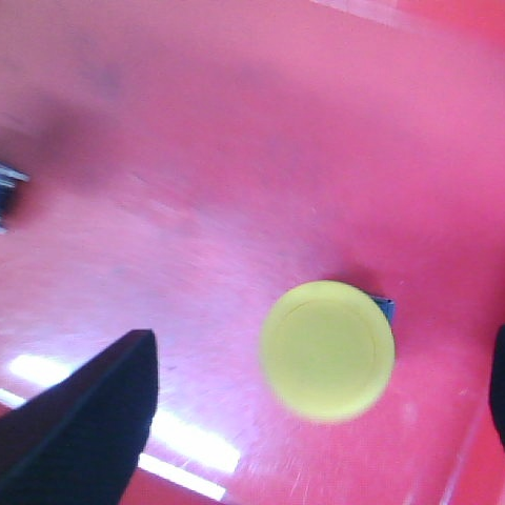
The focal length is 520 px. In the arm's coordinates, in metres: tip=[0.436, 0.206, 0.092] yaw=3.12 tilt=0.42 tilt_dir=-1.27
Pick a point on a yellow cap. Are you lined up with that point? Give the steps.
Yellow cap: at (328, 349)
Spot straight below the gripper: (337, 343)
Error right in the image ≈ -0.002 m
Error up in the image ≈ -0.002 m
Image right, in the arm's axes = (cos(yaw), sin(yaw)) = (cos(3.12), sin(3.12)) = (-1.000, 0.022)
Image up, in the arm's axes = (-sin(yaw), cos(yaw)) = (-0.022, -1.000)
Move = error right · image right + error up · image up = -0.002 · (-1.000, 0.022) + (-0.002) · (-0.022, -1.000) = (0.002, 0.002) m
Goal = tip + move = (0.436, 0.206) + (0.002, 0.002) = (0.438, 0.208) m
Length of the move = √(0.002² + 0.002²) = 0.003 m
Lined up (within 0.02 m)? 0.003 < 0.02, so yes
